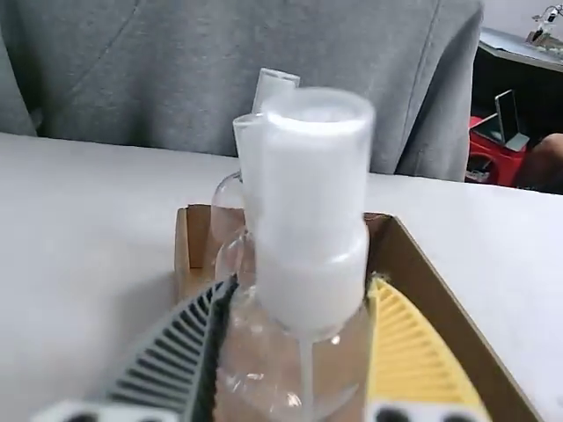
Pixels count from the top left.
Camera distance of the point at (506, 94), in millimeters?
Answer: 1320 millimeters
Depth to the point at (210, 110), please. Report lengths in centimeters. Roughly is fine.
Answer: 36 centimeters
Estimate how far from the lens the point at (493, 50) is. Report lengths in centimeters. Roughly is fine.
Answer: 146 centimeters
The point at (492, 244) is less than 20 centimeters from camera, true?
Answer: No
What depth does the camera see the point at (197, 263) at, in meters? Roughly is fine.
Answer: 0.27 meters
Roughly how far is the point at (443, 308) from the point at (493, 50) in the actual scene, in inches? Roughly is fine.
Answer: 61 inches
